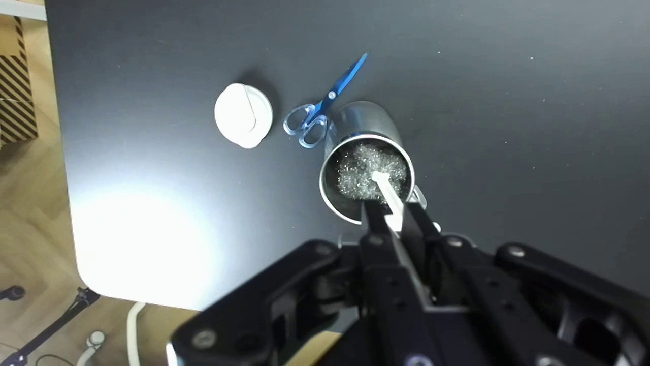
the white round disc width estimate:
9 centimetres.
depth reading for the white round disc:
55 centimetres.
